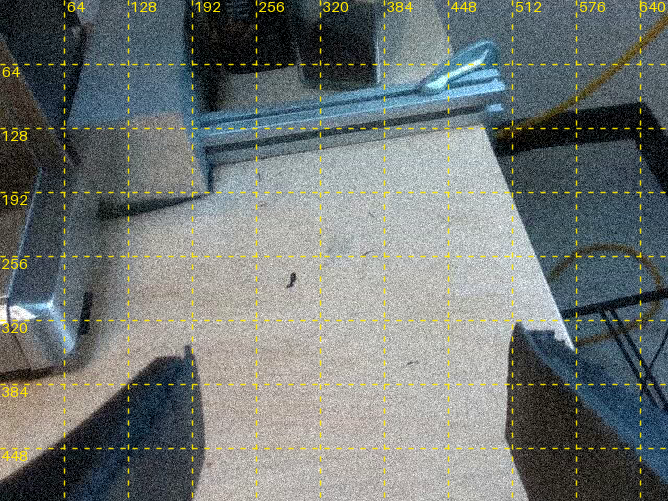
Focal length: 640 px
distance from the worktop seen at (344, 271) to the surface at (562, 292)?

They're about 1030 mm apart.

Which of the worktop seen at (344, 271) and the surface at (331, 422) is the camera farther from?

The worktop seen at (344, 271) is farther.

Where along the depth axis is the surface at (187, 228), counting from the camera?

The depth is 483 mm.

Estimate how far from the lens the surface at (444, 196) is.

Its depth is about 472 mm.

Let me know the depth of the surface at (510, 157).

Looks like 1646 mm.

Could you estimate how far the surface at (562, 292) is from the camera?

Estimated at 1356 mm.

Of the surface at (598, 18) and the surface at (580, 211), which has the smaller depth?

The surface at (598, 18) is closer.

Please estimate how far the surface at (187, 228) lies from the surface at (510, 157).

1309 mm or so.

